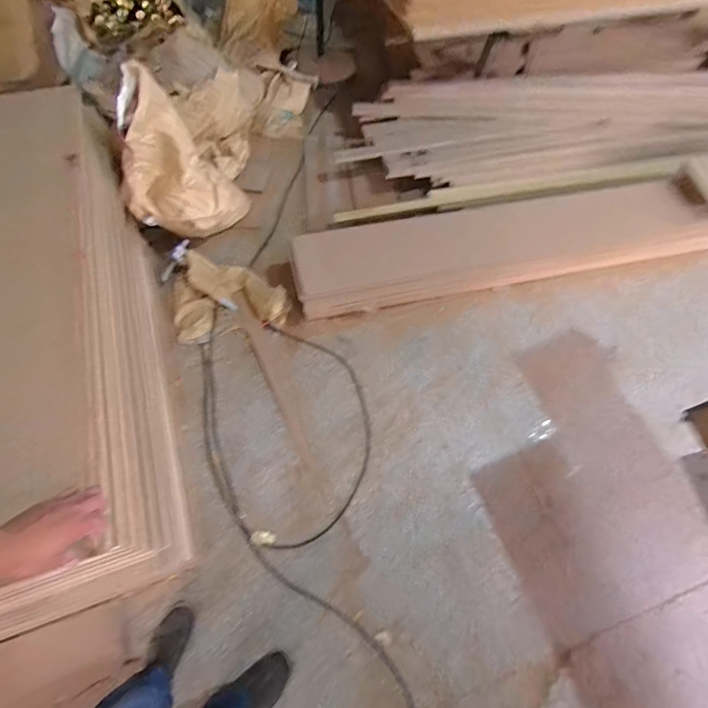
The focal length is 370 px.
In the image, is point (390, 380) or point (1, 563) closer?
point (1, 563)

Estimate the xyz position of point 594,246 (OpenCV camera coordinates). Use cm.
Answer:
(103.4, -46.3, 159.1)

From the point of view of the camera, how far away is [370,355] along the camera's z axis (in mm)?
1413

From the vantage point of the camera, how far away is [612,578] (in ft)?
3.868

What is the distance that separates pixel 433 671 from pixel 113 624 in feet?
2.909

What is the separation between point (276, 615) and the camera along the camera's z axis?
3.482ft

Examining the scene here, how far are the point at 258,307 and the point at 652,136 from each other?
7.116 feet

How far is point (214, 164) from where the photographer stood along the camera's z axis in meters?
1.538

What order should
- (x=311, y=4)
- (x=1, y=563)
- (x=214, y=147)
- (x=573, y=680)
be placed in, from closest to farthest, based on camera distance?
1. (x=1, y=563)
2. (x=573, y=680)
3. (x=214, y=147)
4. (x=311, y=4)

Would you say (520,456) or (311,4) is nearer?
(520,456)

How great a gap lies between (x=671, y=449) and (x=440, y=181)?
1397mm

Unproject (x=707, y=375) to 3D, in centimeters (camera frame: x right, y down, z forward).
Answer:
(144.3, 8.9, 151.0)

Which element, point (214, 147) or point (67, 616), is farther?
point (214, 147)

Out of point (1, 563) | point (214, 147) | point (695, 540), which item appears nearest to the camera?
point (1, 563)

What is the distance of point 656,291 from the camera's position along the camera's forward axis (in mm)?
1605

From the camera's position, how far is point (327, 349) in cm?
140.1

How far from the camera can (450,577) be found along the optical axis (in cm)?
114.1

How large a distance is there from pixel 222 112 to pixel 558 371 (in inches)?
65.84

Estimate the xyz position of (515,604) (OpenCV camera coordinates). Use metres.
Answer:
(0.491, 0.764, 1.124)

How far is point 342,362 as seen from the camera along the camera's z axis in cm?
138.9

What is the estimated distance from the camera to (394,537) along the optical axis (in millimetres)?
1185

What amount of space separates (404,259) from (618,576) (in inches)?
50.30

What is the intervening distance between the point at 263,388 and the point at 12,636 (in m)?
0.891
